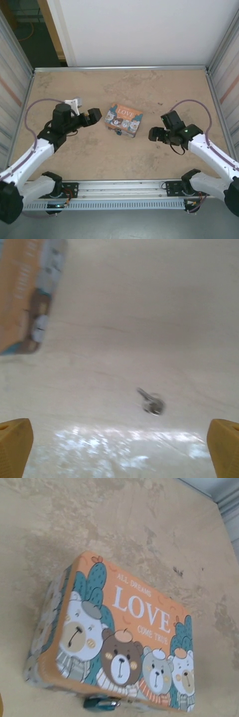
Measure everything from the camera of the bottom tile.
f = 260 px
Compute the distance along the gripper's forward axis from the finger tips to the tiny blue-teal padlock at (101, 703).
Approx. 0.116 metres
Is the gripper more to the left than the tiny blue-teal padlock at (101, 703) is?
No
